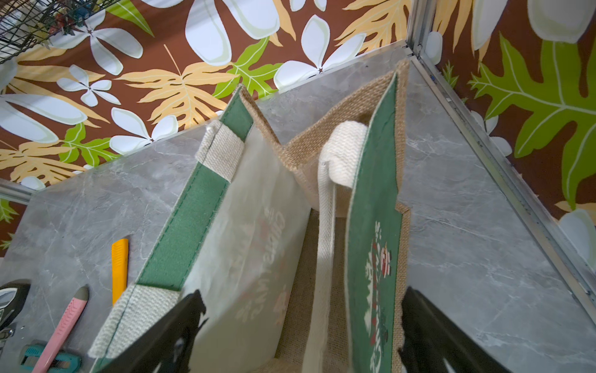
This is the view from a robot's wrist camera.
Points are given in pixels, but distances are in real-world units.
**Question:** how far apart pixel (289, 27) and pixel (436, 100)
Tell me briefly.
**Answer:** Close to 318mm.

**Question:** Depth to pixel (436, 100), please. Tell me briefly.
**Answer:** Approximately 382mm.

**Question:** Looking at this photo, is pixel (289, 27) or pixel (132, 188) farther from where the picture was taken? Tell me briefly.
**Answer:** Pixel (132, 188) lies farther out.

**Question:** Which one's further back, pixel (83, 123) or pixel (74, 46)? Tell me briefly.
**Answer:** The more distant is pixel (83, 123).

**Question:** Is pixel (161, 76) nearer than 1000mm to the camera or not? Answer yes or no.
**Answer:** yes

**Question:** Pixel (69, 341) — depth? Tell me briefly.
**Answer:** It's roughly 398mm from the lens.

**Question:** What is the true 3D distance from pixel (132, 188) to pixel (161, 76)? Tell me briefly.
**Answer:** The distance is about 265mm.

